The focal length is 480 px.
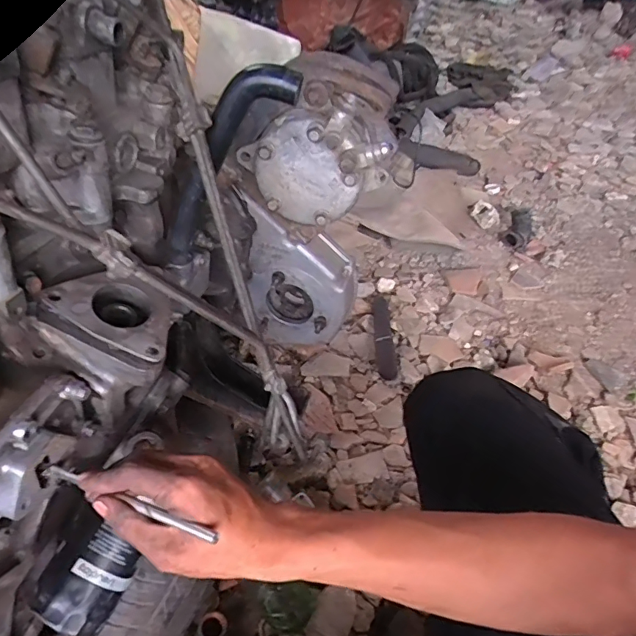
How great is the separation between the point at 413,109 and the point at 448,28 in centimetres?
92.0

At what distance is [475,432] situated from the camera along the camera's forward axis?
54.6 cm

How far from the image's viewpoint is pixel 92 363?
15.01 inches

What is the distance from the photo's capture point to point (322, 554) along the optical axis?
332mm

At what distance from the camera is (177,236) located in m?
0.450

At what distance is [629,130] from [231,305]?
1.666 m

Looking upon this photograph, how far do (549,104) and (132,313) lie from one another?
1.752 meters

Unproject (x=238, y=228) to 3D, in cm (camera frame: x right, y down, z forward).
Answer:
(-9.7, -10.8, 58.0)

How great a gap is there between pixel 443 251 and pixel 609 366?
0.421 meters

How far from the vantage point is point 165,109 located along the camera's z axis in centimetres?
44.5

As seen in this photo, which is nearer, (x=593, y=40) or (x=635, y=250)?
(x=635, y=250)

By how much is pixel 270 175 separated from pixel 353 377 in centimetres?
50.7

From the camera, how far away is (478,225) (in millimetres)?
1199

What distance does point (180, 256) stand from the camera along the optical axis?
0.463 metres

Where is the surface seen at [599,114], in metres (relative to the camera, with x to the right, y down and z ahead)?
(1.012, -0.732, 1.720)

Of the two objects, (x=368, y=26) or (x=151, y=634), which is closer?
(x=151, y=634)

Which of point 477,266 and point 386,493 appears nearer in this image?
point 386,493

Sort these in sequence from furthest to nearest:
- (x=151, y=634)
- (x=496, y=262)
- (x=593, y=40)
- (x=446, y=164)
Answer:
(x=593, y=40) > (x=446, y=164) > (x=496, y=262) > (x=151, y=634)

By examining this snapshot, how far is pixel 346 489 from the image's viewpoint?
0.767 meters

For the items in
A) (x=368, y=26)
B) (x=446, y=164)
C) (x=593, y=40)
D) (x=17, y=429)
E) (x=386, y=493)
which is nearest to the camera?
(x=17, y=429)

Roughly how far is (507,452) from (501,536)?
0.703ft

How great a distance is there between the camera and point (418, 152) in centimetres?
137.2

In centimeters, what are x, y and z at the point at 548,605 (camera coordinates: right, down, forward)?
(15.5, 19.3, 32.1)
